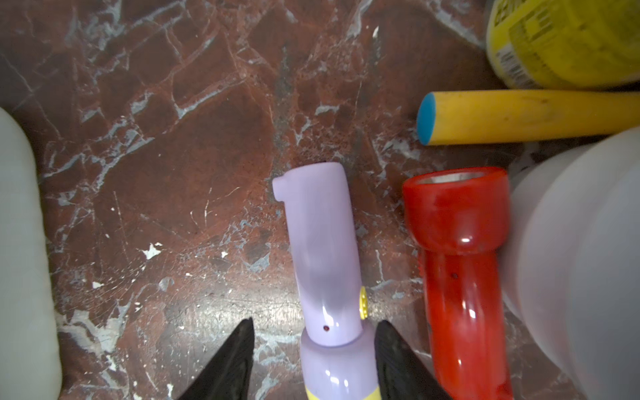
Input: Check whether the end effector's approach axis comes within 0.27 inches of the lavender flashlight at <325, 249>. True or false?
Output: False.
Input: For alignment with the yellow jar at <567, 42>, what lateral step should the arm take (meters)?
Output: Right by 0.106 meters.
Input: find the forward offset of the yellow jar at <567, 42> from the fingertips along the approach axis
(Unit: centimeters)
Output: Approximately 5.0 centimeters.
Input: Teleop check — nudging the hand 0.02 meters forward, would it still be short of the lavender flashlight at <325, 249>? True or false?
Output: True.
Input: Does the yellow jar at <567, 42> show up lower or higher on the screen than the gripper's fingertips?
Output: Higher.
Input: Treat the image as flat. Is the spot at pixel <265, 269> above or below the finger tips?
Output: Above.
